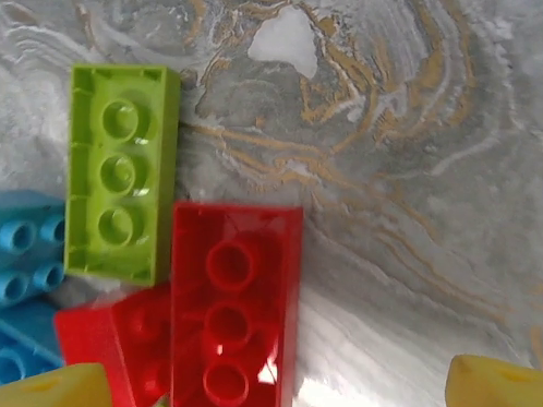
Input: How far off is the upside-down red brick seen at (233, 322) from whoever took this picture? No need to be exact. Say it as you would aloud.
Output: One hundred fourteen millimetres
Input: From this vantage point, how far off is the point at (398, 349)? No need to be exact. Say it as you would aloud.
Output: One hundred twenty-two millimetres
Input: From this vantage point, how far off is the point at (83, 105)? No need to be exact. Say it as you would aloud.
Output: One hundred thirty millimetres
